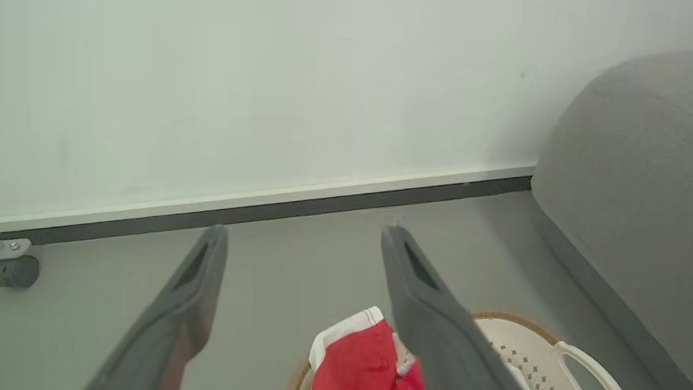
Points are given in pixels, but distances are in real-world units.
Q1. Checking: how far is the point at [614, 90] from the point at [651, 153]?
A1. roughly 0.107 m

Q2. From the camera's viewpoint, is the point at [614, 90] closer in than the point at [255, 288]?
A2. yes

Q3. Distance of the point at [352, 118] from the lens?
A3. roughly 0.670 m

